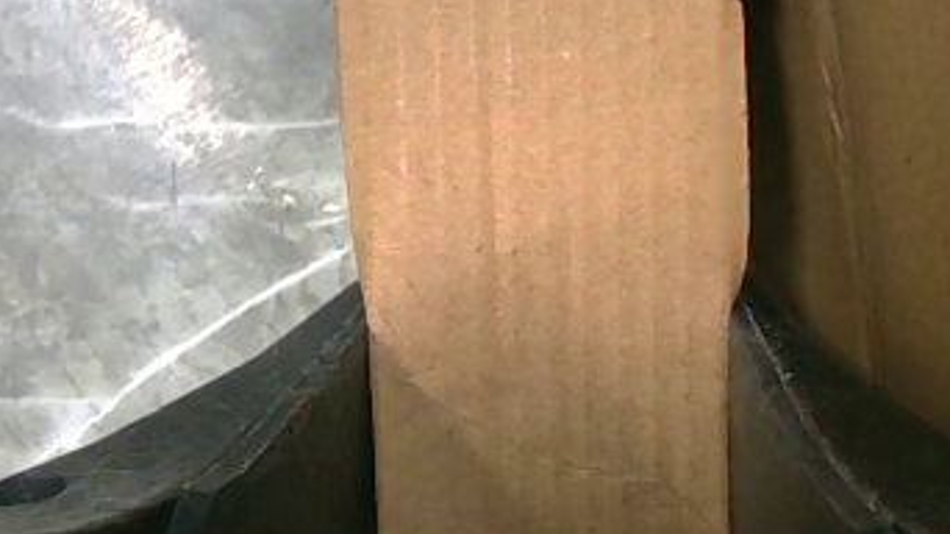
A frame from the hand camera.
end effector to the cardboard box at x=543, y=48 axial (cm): 0.6
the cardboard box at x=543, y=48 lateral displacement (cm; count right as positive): -0.1
